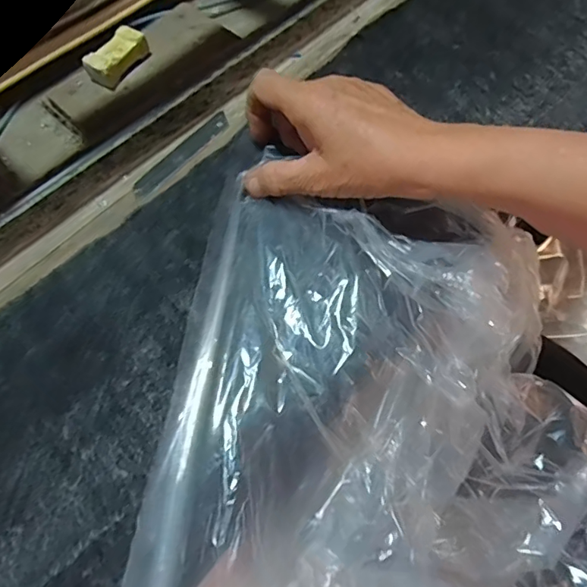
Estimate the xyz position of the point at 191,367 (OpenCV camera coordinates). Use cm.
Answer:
(-6.1, 4.4, 29.9)

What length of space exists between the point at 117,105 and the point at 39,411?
0.220m

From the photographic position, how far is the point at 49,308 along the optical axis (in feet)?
1.049

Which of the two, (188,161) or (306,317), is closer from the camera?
(306,317)

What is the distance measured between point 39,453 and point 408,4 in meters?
0.441

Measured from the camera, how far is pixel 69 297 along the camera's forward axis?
0.322 metres

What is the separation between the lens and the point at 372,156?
0.950 ft

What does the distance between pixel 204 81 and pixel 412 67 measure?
16.4cm

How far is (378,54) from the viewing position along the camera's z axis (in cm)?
40.7

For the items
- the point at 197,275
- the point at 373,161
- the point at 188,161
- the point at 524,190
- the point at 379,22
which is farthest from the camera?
the point at 379,22

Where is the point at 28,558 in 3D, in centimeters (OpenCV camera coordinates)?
(-13.6, 13.6, 25.6)

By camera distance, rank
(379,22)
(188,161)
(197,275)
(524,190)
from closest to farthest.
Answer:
(524,190) → (197,275) → (188,161) → (379,22)

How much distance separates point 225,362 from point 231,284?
52 mm

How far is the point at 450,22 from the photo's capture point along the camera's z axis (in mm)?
424

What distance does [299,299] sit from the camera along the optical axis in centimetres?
30.5

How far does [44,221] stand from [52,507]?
186 millimetres

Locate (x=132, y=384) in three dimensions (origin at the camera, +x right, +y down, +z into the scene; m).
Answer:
(-0.096, 0.054, 0.296)

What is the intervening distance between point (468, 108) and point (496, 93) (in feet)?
0.097

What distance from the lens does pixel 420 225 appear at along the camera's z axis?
330 millimetres

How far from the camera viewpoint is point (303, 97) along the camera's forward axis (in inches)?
12.17

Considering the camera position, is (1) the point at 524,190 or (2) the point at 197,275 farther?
(2) the point at 197,275

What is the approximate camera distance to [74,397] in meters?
0.294

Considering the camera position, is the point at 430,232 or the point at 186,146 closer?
the point at 430,232
